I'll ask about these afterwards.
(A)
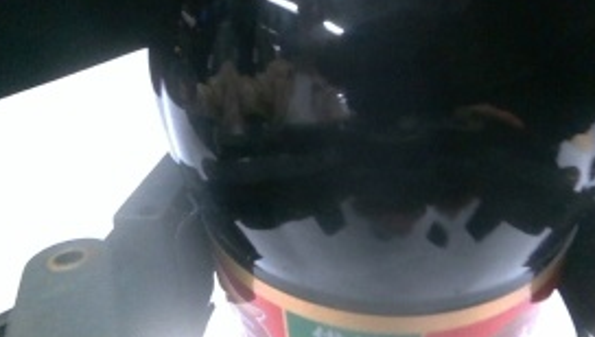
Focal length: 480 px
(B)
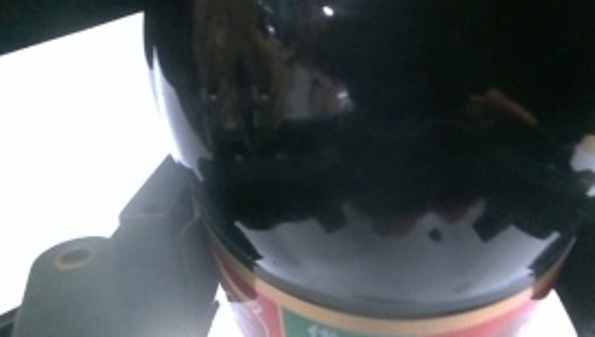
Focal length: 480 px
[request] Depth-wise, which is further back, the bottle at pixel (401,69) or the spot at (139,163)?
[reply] The spot at (139,163) lies farther out.
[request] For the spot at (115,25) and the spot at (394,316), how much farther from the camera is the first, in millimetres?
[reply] By about 375 mm.
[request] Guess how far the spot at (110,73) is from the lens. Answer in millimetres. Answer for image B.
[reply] It's 368 mm away.
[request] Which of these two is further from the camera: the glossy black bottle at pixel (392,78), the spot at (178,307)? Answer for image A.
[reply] That's the spot at (178,307).
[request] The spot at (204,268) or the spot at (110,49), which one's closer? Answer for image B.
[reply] That would be the spot at (204,268).
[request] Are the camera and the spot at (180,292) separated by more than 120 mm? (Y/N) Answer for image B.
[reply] N.
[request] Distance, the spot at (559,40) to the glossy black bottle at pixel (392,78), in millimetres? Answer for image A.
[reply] Just about 17 mm.
